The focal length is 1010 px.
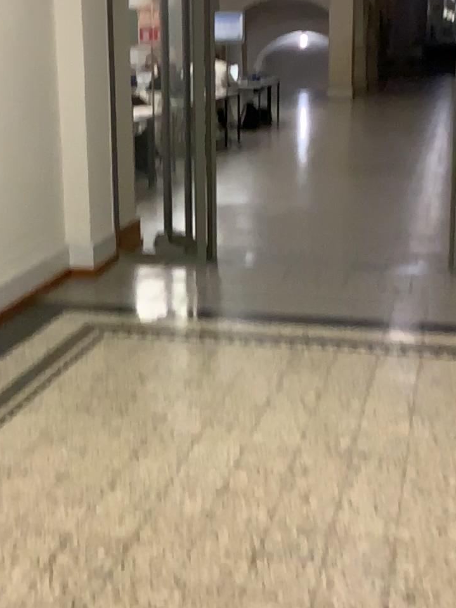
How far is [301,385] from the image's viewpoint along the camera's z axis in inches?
172

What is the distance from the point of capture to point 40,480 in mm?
3515

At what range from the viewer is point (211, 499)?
3.39m

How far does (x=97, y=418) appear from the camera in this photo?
13.2 feet

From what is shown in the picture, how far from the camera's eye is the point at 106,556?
304 centimetres

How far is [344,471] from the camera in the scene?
3.58m

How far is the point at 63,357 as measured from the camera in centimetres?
474

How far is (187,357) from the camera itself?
4706 mm
